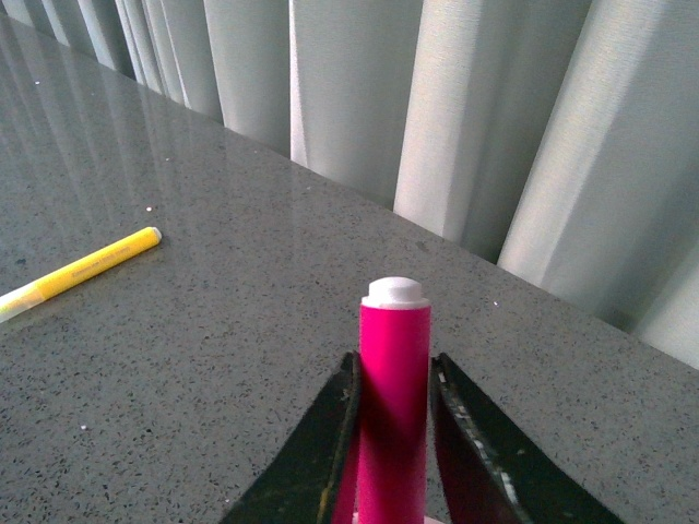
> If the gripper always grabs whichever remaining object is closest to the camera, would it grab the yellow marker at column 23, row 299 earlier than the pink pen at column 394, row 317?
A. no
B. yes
A
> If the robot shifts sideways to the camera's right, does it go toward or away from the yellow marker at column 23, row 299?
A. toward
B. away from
B
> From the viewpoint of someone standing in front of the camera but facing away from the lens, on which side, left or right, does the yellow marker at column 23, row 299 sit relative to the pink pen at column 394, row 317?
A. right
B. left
B
